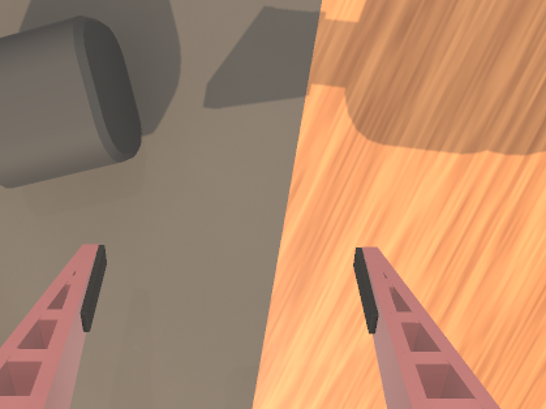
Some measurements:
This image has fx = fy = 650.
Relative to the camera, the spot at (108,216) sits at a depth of 23.1 centimeters.
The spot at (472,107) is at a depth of 21.5 centimeters.
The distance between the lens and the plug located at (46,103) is 18.4 centimeters.
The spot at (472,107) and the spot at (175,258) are 11.4 centimeters apart.
